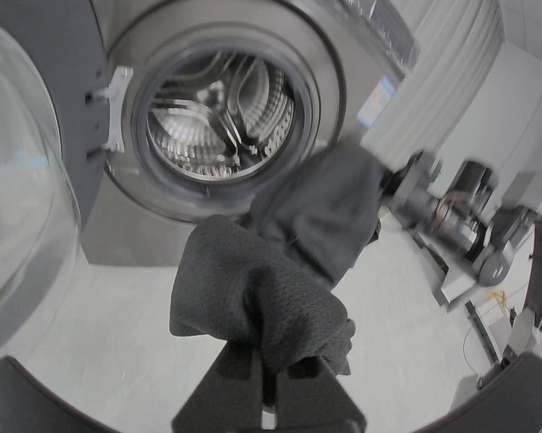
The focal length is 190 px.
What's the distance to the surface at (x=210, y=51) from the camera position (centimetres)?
About 19.3 centimetres.
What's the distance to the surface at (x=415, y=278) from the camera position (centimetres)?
About 137.2 centimetres.
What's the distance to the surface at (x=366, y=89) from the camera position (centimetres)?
About 31.1 centimetres.
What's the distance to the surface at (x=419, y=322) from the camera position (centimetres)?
About 96.9 centimetres.
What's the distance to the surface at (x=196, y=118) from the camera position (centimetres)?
About 51.8 centimetres.
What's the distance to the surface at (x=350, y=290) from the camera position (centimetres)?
About 88.9 centimetres.
